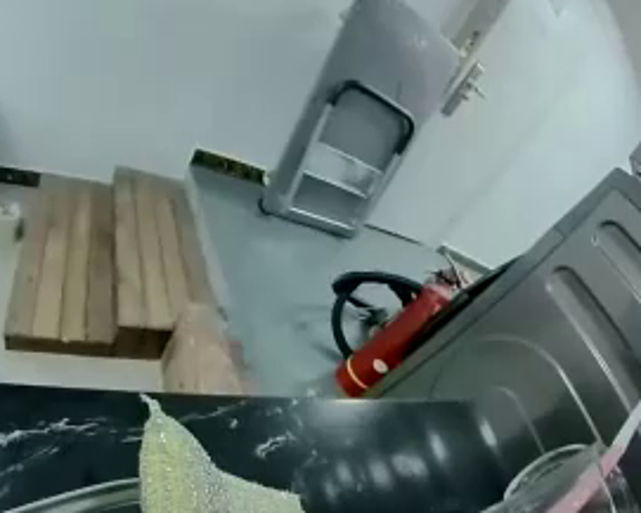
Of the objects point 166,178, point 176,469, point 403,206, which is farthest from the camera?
point 403,206

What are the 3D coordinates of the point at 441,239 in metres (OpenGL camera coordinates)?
(0.911, 0.138, -2.839)

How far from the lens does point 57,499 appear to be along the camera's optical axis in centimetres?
7.8

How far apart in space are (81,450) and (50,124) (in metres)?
1.731

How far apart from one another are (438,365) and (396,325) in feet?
1.262

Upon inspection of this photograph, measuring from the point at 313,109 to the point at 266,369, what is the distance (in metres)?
1.123

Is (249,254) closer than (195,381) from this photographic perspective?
No

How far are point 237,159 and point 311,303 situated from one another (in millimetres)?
871

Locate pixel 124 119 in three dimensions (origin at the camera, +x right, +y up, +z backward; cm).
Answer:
(-83.3, 66.2, -145.5)

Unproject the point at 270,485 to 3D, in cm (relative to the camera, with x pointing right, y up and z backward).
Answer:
(-1.8, -10.6, -14.5)

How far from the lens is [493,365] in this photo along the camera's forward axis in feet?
1.902

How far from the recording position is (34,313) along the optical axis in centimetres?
85.4

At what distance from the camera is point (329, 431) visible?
196mm

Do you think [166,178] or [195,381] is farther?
[166,178]

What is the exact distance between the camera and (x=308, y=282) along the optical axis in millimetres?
1565

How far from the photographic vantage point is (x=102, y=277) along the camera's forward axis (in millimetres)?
1110

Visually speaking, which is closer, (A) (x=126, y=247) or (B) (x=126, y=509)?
(B) (x=126, y=509)

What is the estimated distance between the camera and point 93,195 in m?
1.436

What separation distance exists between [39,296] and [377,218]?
1978 mm

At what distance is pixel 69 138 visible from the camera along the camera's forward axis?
137.0cm

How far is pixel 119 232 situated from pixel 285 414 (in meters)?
1.290

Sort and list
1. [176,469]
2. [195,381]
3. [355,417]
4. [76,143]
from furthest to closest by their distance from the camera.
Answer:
[76,143]
[195,381]
[355,417]
[176,469]

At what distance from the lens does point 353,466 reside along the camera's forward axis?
7.32 inches
